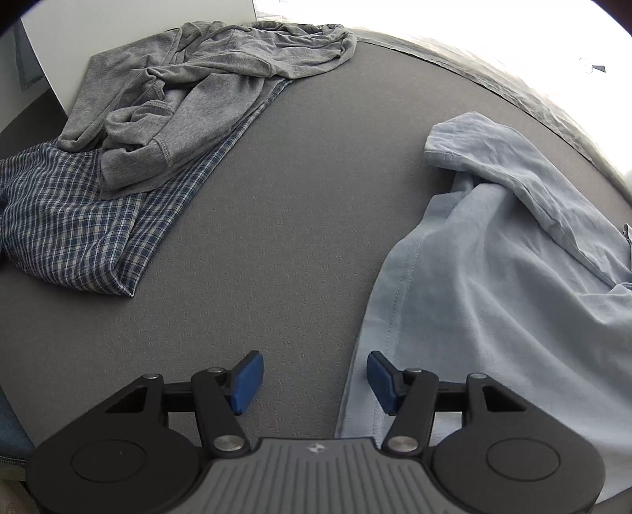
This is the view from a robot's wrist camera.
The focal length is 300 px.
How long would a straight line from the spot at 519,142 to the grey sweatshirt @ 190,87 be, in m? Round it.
0.35 metres
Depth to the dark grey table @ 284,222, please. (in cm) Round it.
22 centimetres
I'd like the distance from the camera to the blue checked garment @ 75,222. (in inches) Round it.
7 inches
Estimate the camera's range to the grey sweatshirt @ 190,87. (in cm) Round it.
24 centimetres
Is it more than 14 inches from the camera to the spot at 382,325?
No
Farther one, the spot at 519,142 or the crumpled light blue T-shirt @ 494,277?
The spot at 519,142
